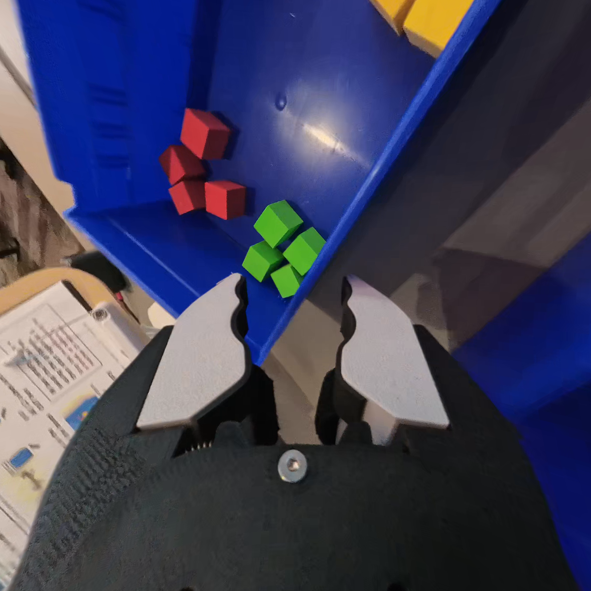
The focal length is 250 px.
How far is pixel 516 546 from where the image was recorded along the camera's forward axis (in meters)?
0.042

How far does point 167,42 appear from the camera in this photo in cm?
18.3

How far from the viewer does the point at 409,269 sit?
0.618ft

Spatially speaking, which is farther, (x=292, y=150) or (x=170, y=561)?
(x=292, y=150)

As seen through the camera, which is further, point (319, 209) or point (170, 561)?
point (319, 209)

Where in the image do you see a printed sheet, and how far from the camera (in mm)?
[48, 367], 243 mm

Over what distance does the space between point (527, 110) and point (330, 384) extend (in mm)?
262

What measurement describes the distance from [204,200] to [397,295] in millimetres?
201

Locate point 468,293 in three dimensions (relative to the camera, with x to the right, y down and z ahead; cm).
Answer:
(12.2, -0.2, 17.6)

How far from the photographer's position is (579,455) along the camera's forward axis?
167mm

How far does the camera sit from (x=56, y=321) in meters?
0.249

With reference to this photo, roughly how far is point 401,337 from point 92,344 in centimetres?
29.9

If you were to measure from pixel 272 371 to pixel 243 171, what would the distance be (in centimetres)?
24.5

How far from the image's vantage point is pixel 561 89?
11.7 centimetres

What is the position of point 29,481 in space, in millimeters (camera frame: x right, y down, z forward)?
(-246, 172, 229)

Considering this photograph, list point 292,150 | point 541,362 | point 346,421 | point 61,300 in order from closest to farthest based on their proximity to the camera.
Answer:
point 346,421 → point 541,362 → point 292,150 → point 61,300

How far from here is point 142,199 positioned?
0.807 feet

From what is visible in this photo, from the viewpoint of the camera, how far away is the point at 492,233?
0.154m
